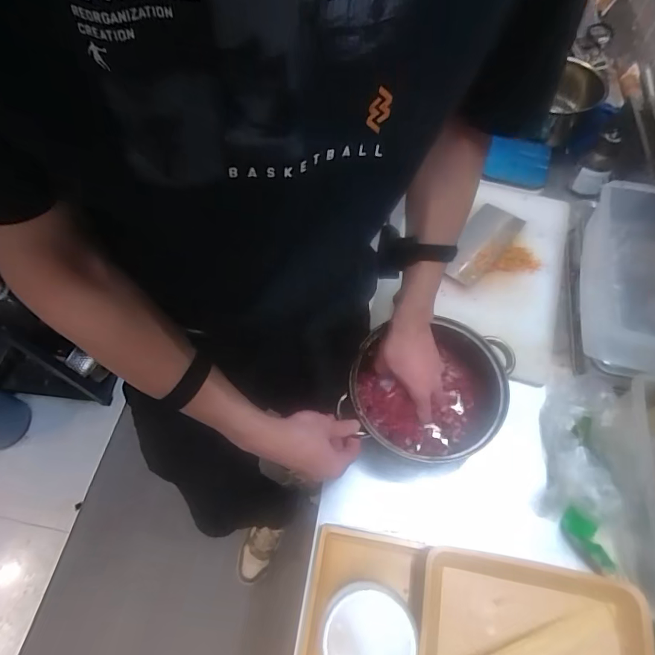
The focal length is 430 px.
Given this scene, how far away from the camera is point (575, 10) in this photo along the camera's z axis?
0.325 meters

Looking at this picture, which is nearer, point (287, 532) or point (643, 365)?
point (643, 365)

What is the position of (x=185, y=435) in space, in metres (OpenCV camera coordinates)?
(-0.247, 0.187, 0.747)

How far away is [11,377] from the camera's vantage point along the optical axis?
1458mm

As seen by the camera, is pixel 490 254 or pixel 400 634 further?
pixel 490 254

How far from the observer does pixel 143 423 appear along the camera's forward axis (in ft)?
2.251

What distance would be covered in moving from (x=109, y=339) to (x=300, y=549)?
3.450 feet

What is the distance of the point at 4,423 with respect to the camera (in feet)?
4.609

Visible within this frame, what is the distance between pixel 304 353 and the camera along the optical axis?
1.632ft

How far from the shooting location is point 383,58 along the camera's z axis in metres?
0.265

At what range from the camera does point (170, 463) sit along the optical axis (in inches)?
28.27

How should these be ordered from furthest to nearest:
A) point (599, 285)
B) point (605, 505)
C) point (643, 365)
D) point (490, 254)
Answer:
1. point (490, 254)
2. point (599, 285)
3. point (643, 365)
4. point (605, 505)

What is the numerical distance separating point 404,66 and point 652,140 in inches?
29.46

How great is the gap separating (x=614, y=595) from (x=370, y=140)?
579mm

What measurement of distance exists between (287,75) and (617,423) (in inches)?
24.14

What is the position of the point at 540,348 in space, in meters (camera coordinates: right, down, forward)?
(0.345, 0.034, 0.695)

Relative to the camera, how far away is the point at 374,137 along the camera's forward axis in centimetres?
31.3

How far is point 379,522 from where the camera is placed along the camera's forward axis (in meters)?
0.800

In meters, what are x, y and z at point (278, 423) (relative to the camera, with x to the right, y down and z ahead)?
(-0.055, 0.108, 0.483)

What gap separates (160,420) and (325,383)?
316 mm

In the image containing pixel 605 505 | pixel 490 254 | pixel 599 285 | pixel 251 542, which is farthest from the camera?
pixel 251 542

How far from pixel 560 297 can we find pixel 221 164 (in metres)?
0.652

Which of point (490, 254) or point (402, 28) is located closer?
point (402, 28)
